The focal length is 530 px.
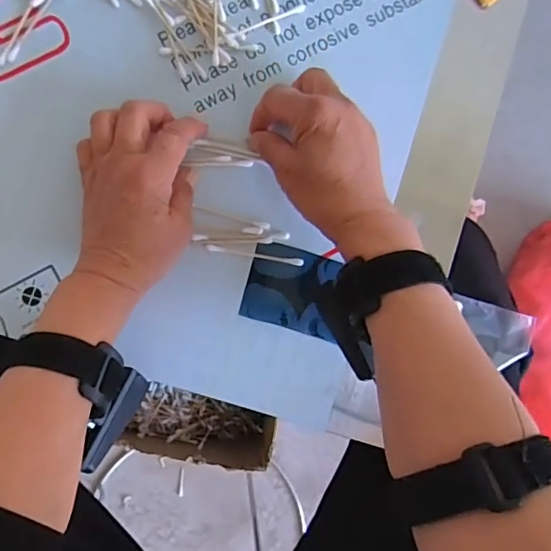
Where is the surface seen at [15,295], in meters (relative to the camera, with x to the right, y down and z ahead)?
(-0.190, 0.014, 0.373)

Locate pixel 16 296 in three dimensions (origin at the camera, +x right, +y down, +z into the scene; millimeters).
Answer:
(-190, 16, 374)

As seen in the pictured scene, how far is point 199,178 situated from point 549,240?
0.67 meters

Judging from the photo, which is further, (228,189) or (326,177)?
(228,189)

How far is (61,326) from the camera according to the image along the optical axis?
310mm

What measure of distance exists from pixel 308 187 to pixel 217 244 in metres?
0.09

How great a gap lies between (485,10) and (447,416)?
325mm

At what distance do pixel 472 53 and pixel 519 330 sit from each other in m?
0.22

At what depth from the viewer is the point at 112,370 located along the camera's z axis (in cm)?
31.0

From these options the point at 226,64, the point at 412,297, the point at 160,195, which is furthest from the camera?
the point at 226,64

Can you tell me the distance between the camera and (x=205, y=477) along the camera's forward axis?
0.84 metres

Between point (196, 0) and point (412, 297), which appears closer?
point (412, 297)

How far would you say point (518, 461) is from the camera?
241mm

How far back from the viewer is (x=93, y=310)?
312mm

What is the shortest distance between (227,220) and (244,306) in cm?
6.6

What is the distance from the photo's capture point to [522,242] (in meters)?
0.91

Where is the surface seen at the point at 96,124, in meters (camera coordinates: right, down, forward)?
(-0.120, -0.101, 0.342)

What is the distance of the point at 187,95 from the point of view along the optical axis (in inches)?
15.28

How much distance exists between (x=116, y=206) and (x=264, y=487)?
657 millimetres

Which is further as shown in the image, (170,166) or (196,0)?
(196,0)

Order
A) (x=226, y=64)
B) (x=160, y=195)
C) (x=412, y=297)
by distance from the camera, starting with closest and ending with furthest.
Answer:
(x=412, y=297) → (x=160, y=195) → (x=226, y=64)

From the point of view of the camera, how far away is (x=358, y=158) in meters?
0.33

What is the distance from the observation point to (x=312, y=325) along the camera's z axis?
0.40 m
